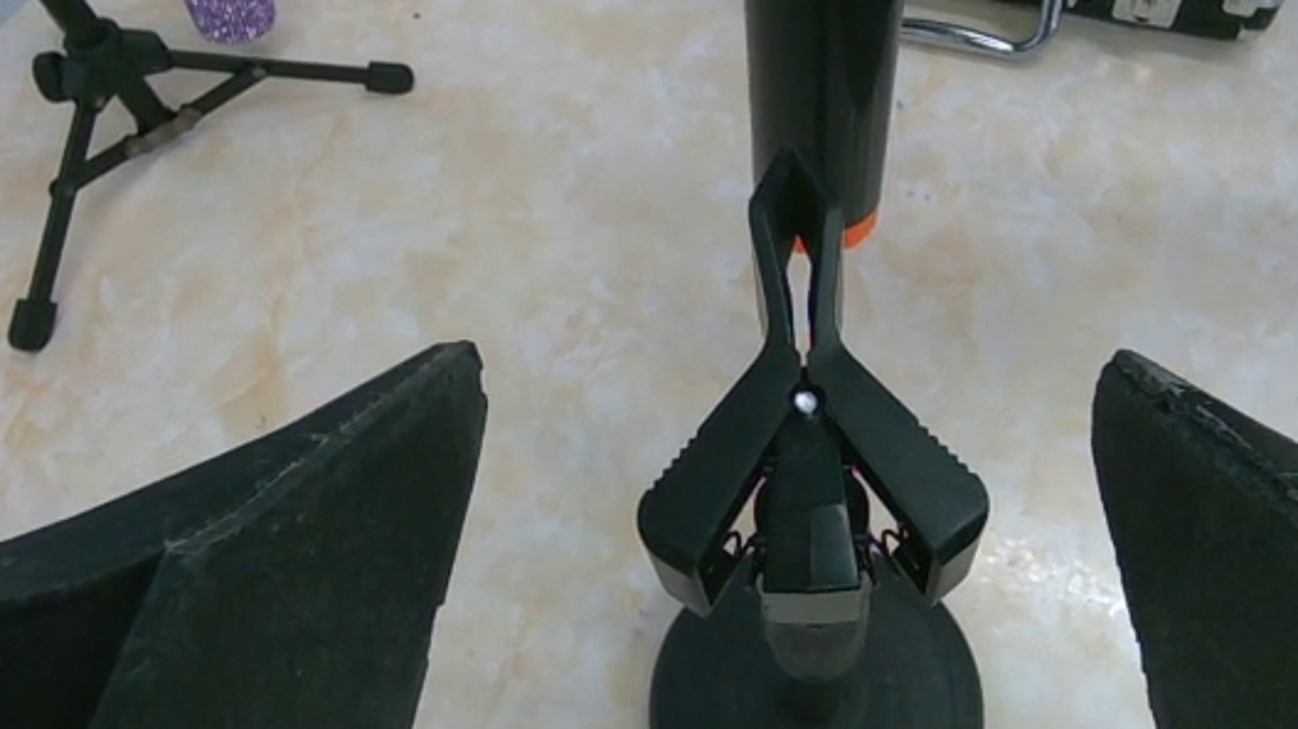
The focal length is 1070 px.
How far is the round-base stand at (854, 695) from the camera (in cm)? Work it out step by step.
Actual size ≈ 11.0 cm
Opposite edges: (651, 695), (981, 695)
Size in pixels = 981 - 651 = 330 px
Distance from the camera = focal length · actual size / size in pixels = 1070 · 11.0 / 330 = 35.7 cm
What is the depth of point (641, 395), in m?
0.422
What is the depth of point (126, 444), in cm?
41.6
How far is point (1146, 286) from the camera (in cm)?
44.3
